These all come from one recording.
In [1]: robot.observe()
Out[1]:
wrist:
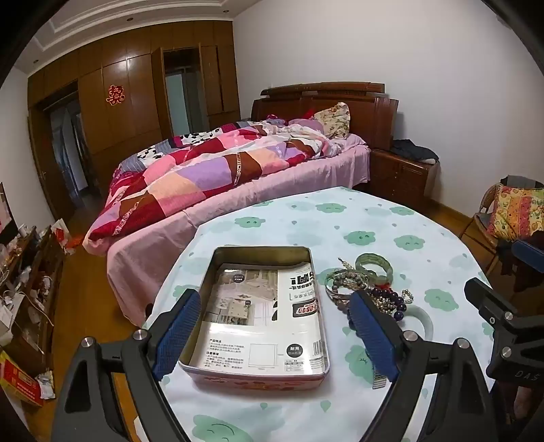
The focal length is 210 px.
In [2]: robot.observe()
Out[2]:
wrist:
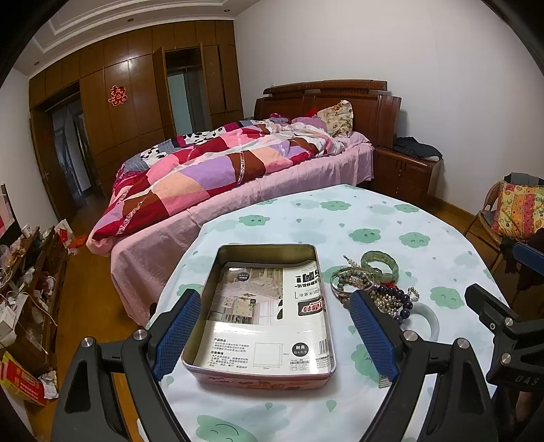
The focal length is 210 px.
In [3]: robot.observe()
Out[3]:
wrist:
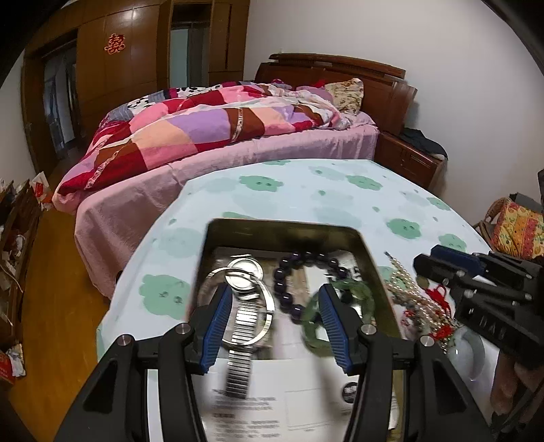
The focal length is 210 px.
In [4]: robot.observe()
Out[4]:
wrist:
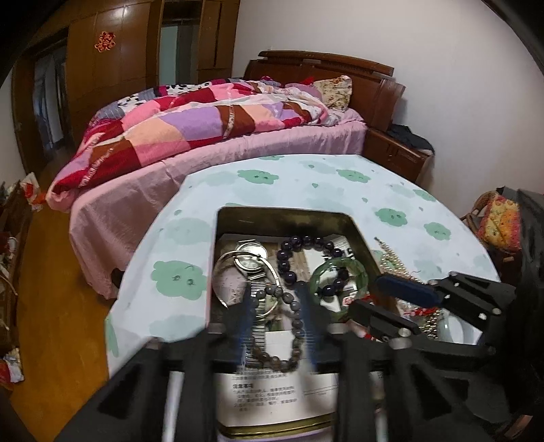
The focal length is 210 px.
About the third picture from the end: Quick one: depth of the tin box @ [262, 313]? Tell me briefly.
Close to 26.5 cm.
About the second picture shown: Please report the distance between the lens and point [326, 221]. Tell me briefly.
Around 43.0 cm.
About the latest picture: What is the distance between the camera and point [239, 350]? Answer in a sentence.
I'd say 7.0 cm.
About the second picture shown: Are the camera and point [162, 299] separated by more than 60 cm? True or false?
false
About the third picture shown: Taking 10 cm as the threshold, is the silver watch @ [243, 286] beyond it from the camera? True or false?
true
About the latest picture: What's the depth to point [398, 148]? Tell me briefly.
127.7 cm or so.
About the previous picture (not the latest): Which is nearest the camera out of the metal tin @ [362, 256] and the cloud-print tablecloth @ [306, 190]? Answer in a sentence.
It looks like the metal tin is nearer.
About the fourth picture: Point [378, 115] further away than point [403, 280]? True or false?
true
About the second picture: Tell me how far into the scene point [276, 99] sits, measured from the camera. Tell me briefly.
232.7 cm from the camera.
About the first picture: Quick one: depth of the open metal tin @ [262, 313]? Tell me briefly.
Estimated at 26.9 cm.
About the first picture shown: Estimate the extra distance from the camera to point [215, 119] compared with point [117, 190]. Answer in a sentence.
Point [215, 119] sits 193.5 cm further back.
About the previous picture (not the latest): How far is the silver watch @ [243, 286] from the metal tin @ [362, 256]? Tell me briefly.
Roughly 11.5 cm in a straight line.
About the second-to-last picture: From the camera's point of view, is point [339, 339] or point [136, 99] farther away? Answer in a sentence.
Point [136, 99] sits farther back.
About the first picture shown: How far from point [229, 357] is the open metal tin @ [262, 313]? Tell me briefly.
approx 7.8 cm
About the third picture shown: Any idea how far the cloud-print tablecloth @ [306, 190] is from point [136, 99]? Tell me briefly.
Looks like 312.2 cm.
